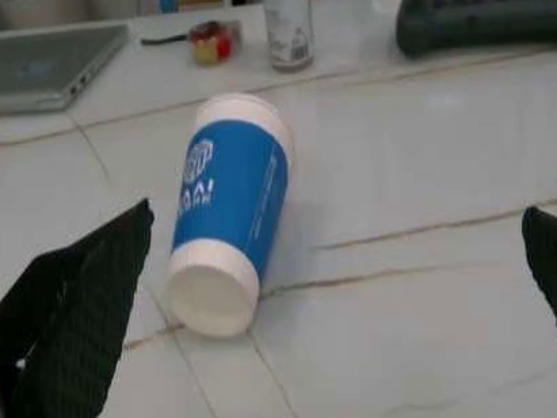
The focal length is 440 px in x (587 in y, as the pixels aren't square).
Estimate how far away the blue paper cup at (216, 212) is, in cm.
27.3
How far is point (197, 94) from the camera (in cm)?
53.0
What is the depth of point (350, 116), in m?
0.45
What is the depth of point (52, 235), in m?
0.39
